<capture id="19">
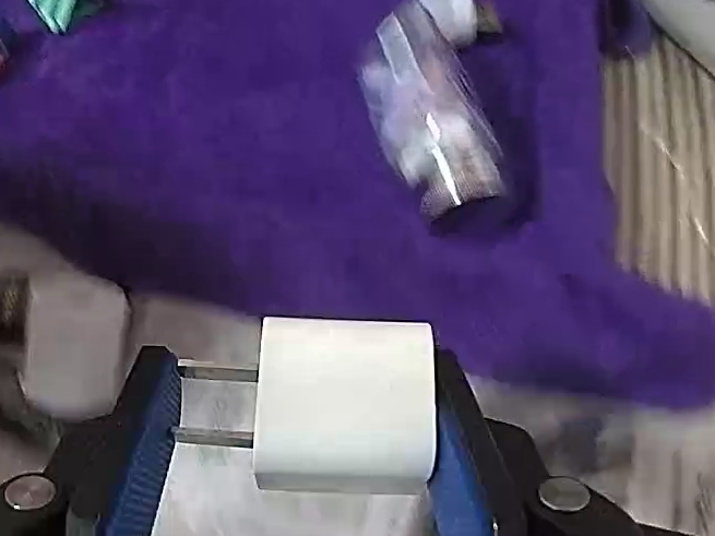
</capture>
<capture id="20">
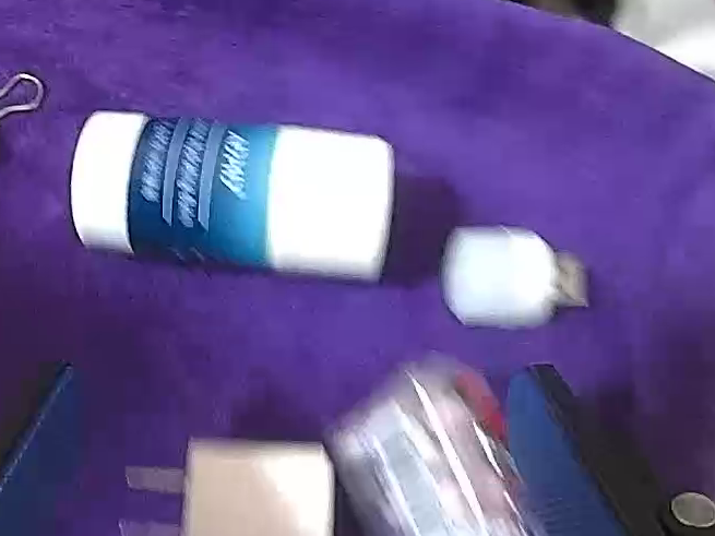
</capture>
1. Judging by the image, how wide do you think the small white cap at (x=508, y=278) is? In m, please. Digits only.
0.025
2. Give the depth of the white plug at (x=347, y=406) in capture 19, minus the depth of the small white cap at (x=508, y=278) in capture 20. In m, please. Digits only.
-0.059
